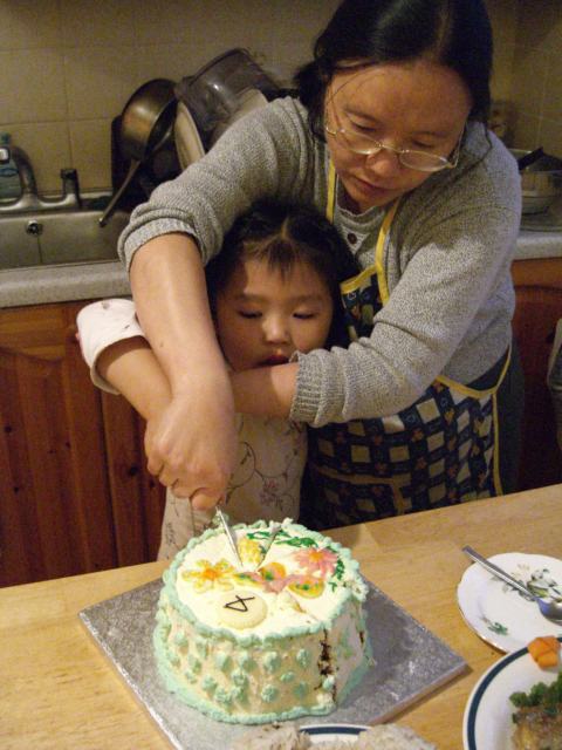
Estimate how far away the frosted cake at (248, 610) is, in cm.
79.0
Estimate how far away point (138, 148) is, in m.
2.043
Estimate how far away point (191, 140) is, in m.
1.856
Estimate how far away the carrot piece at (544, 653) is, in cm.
78.6
